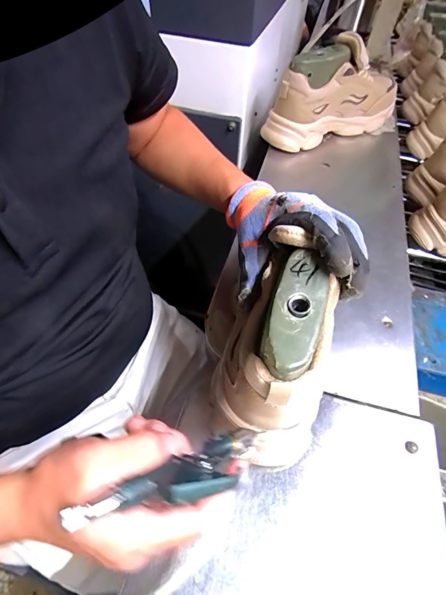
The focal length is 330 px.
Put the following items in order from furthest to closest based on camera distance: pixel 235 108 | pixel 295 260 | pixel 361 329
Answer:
pixel 235 108 → pixel 361 329 → pixel 295 260

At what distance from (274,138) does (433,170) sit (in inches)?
11.24

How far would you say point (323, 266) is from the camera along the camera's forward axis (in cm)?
24.9

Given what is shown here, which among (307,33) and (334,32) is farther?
(307,33)

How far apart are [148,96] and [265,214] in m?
0.171

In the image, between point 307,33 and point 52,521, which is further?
point 307,33

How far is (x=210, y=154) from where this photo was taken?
15.24 inches

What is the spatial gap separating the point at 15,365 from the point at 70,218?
12.2 centimetres

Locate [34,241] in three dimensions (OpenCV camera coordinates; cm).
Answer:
(-12.4, -3.7, 21.8)

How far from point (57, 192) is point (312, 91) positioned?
0.521 m

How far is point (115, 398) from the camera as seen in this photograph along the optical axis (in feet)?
1.279

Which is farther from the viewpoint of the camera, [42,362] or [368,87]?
[368,87]

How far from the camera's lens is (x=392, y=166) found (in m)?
0.622

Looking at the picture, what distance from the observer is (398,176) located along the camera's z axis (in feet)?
1.940

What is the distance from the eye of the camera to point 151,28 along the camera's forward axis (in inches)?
12.43

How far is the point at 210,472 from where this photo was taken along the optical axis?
194mm

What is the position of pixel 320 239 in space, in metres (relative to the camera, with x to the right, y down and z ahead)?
(0.070, -0.042, 0.238)

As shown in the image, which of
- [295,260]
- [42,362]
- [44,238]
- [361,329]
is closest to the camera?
[44,238]

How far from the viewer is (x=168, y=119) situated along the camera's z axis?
41.2cm

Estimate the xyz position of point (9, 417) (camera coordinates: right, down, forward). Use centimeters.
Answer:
(-19.9, 11.2, 30.7)

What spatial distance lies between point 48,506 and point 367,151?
748 millimetres

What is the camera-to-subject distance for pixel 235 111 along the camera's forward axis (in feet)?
2.008

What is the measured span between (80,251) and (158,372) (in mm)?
236
